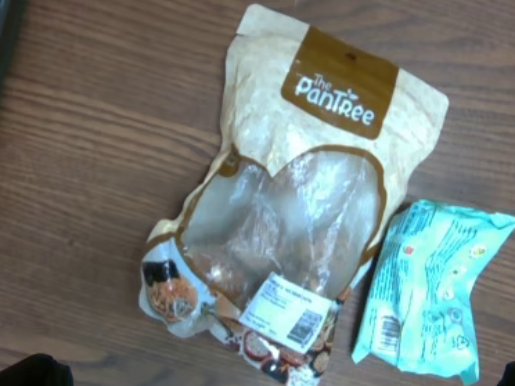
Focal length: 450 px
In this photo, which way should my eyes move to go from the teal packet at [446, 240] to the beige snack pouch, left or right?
left
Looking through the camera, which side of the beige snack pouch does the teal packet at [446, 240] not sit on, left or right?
left
